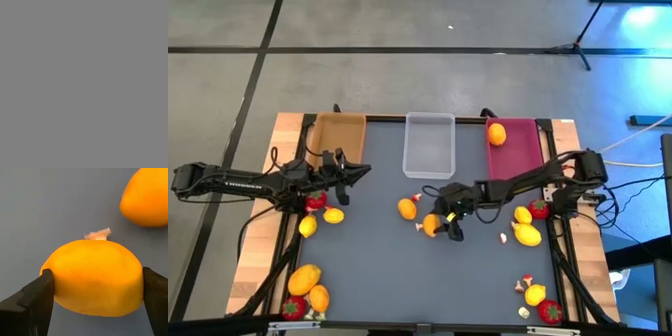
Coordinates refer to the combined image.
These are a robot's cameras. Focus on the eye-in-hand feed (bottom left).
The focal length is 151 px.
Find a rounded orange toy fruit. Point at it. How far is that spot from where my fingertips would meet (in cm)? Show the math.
Where the fingertips would meet: pixel (91, 278), depth ≈ 10.9 cm
Rounded orange toy fruit: pixel (95, 277), depth ≈ 9.3 cm
Ahead = object depth − fingertip depth = 9.3 − 10.9 = -1.6 cm
Right of the fingertips ≈ 0.1 cm
Down from the fingertips ≈ -0.3 cm
Distance = √(ahead² + right² + down²) = √((-1.6)² + 0.1² + (-0.3)²) = 1.6 cm
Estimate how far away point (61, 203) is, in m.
0.188
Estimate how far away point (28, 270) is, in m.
0.161
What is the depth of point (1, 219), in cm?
20.2
